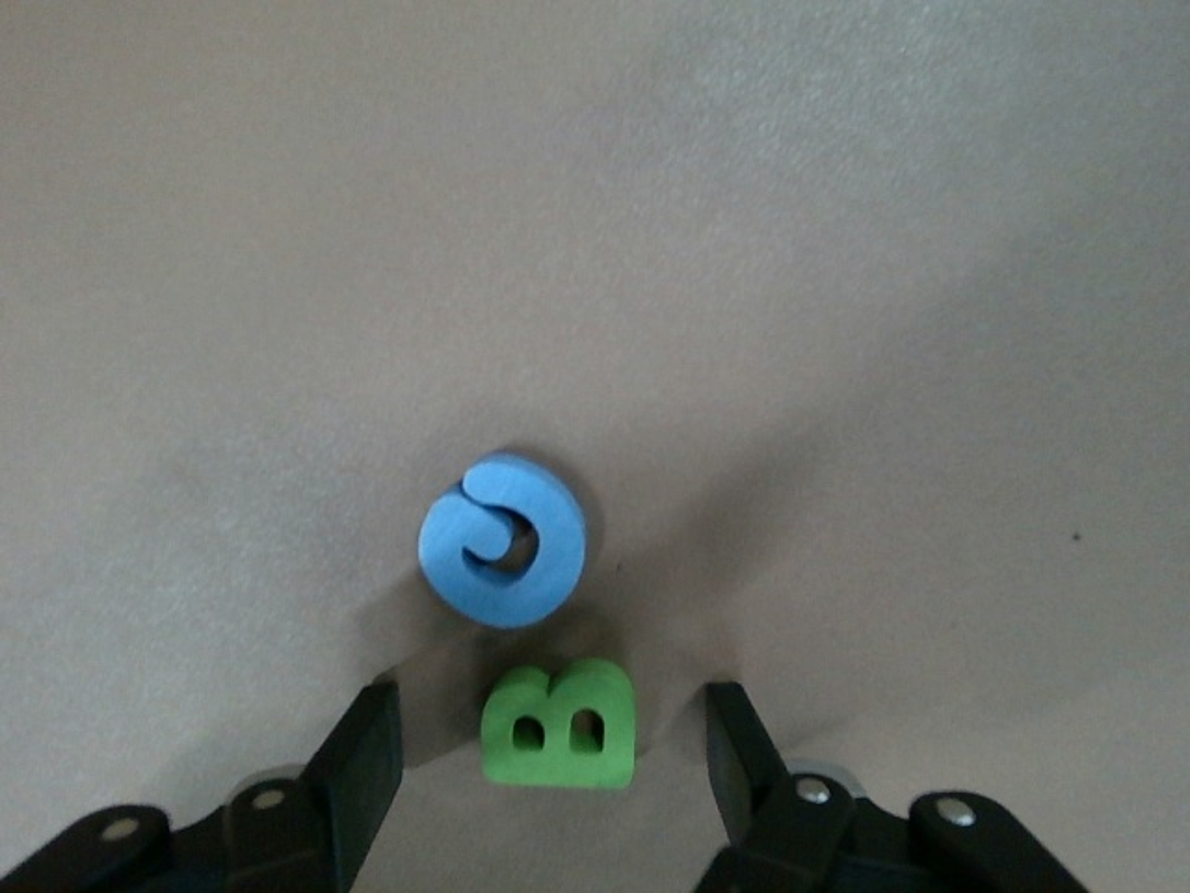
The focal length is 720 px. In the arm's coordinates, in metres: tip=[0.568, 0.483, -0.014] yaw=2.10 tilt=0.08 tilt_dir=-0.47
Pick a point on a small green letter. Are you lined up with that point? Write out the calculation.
Small green letter: at (564, 730)
Where the gripper would land: (551, 711)
Gap right in the picture ~ 0.005 m
Gap up in the picture ~ 0.007 m (as if seen from straight overhead; perspective puts the point's pixel below the landing spot)
Picture right, in the arm's axes = (cos(yaw), sin(yaw)) = (cos(2.10), sin(2.10)) = (-0.505, 0.863)
Picture up, in the arm's axes = (-sin(yaw), cos(yaw)) = (-0.863, -0.505)
Move = gap right * picture right + gap up * picture up = 0.005 * (-0.505, 0.863) + 0.007 * (-0.863, -0.505) = (-0.009, 0.001) m
Goal = tip + move = (0.568, 0.483) + (-0.009, 0.001) = (0.559, 0.484) m
Distance to move = sqrt((-0.009)**2 + 0.001**2) = 0.009 m
Lined up (within 0.02 m)? 0.009 < 0.02, so yes
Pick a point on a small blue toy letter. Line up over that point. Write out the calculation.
Small blue toy letter: at (469, 529)
Where the gripper would land: (551, 711)
Gap right in the picture ~ -0.012 m
Gap up in the picture ~ 0.049 m
Picture right, in the arm's axes = (cos(yaw), sin(yaw)) = (cos(2.10), sin(2.10)) = (-0.505, 0.863)
Picture up, in the arm's axes = (-sin(yaw), cos(yaw)) = (-0.863, -0.505)
Move = gap right * picture right + gap up * picture up = -0.012 * (-0.505, 0.863) + 0.049 * (-0.863, -0.505) = (-0.036, -0.035) m
Goal = tip + move = (0.568, 0.483) + (-0.036, -0.035) = (0.532, 0.448) m
Distance to move = sqrt((-0.036)**2 + (-0.035)**2) = 0.050 m
Already lined up (within 0.02 m)? 0.050 >= 0.02, so no
